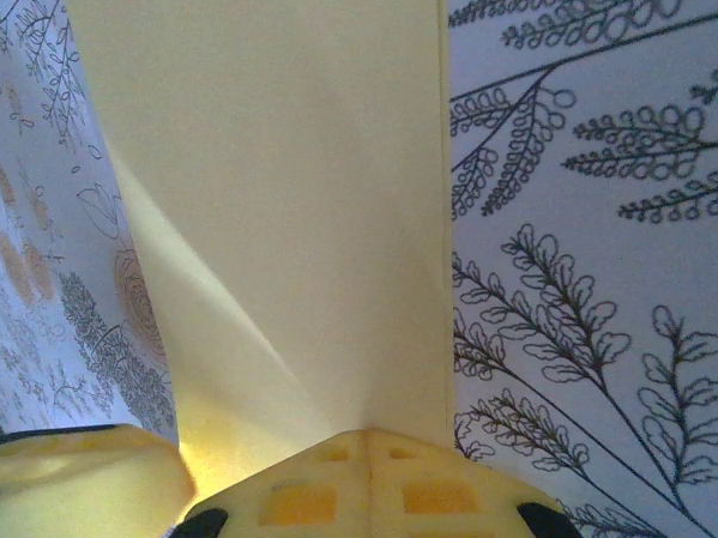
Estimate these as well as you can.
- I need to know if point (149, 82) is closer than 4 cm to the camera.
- No.
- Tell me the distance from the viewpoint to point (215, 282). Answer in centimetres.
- 11.0 cm.
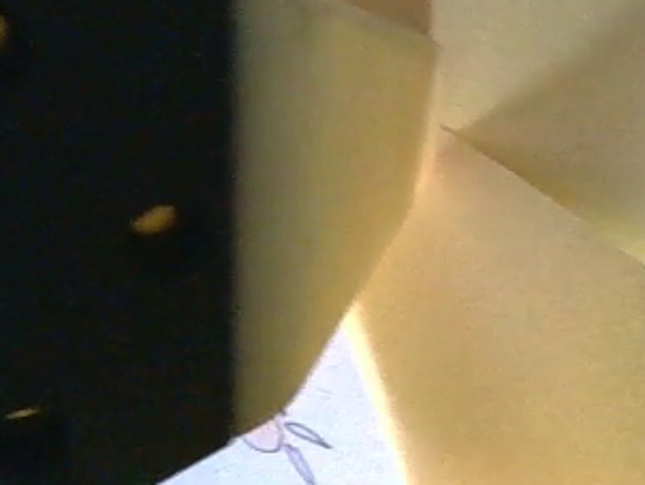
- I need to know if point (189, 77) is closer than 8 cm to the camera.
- Yes.
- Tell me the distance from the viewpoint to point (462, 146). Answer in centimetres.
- 8.9 cm.
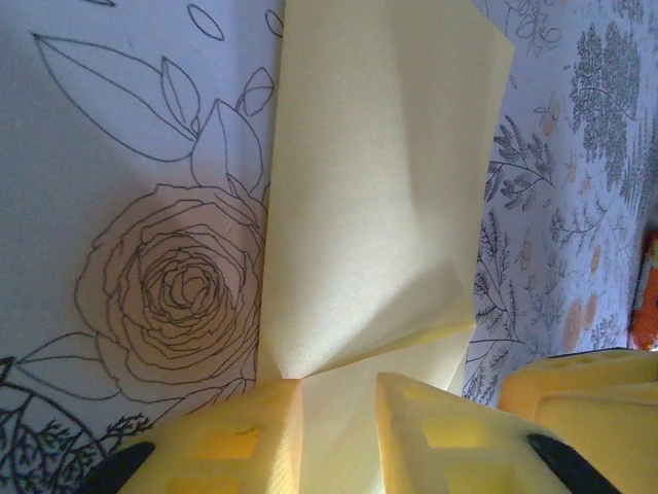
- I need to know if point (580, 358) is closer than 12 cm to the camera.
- No.
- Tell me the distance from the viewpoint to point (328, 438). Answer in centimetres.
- 10.6 cm.
